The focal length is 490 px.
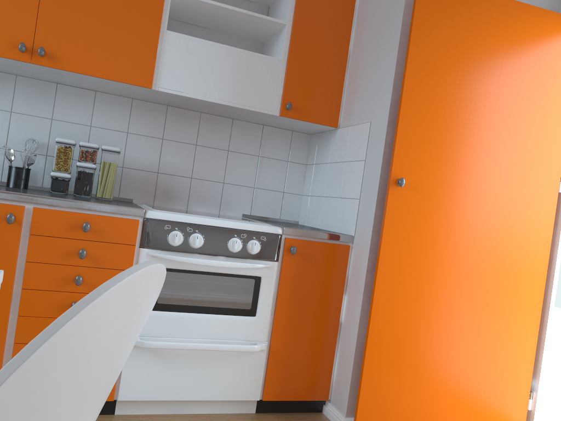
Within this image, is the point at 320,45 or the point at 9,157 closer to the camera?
the point at 9,157

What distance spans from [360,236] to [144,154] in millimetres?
1228

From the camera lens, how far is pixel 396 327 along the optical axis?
82.8 inches

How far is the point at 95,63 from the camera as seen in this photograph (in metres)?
2.19

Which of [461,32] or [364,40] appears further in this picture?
[364,40]

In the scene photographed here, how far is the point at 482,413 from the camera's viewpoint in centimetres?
223

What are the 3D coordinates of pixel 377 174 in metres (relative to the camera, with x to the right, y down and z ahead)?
(0.50, -0.14, 2.20)

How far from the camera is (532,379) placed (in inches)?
91.2

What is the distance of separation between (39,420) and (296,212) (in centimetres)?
255

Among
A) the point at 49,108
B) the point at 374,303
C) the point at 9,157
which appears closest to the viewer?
the point at 374,303

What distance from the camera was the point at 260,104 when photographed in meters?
2.47

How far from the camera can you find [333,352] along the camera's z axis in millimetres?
2307

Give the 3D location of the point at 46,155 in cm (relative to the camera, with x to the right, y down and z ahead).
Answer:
(-111, -25, 247)

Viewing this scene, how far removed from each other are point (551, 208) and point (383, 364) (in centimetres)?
109

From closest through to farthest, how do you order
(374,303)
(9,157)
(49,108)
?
1. (374,303)
2. (9,157)
3. (49,108)

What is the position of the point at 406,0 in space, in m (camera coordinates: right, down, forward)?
(0.63, -0.92, 2.18)

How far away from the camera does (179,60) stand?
232cm

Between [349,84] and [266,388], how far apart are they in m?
1.58

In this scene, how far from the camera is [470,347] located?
2201mm

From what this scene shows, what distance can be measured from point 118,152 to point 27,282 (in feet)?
2.57

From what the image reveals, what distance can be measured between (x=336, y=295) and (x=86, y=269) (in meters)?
1.12

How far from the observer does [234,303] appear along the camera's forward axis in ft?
7.00

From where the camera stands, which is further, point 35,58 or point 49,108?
point 49,108
